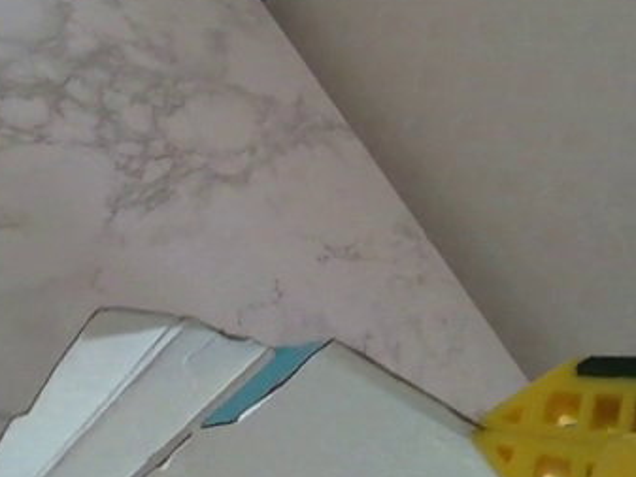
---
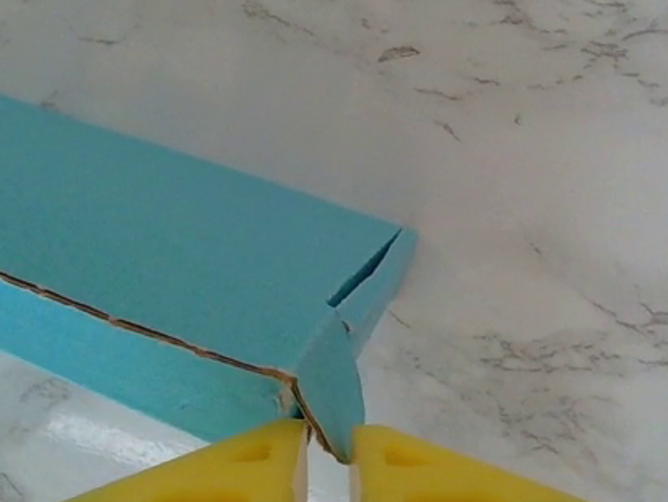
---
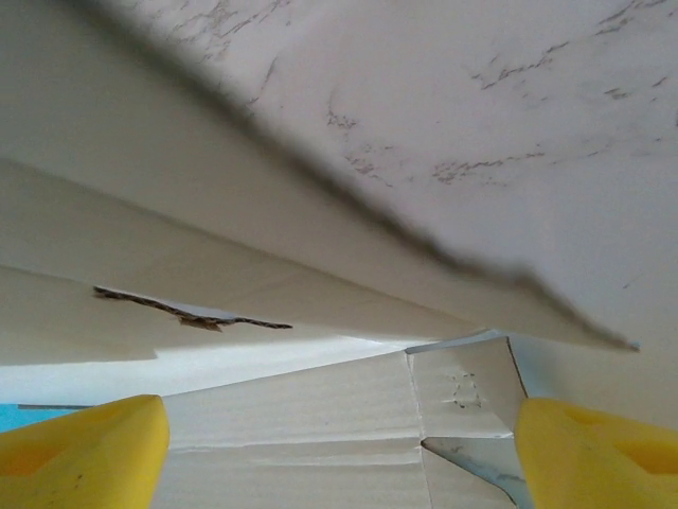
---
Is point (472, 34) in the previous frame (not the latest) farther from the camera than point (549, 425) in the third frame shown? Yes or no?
yes
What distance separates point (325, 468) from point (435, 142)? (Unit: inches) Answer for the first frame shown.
22.9
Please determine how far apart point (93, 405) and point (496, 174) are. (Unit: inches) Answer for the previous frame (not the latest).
7.1
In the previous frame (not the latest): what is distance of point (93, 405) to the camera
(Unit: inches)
10.2
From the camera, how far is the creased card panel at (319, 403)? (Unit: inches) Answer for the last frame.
5.6
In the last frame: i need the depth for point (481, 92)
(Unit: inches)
4.6
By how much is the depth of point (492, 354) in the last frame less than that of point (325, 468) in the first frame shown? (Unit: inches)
5.1
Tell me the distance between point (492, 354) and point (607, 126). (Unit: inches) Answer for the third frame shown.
2.4
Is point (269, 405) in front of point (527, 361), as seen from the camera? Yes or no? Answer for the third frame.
no
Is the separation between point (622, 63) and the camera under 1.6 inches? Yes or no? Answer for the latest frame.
no
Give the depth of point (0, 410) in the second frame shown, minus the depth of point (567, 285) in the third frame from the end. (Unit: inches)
-18.8
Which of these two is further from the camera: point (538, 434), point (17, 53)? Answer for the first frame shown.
point (17, 53)
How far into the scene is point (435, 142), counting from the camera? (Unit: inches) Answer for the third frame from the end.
30.8
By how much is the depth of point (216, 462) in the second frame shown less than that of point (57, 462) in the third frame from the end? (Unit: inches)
5.8
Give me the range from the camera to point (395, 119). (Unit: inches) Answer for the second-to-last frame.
9.1
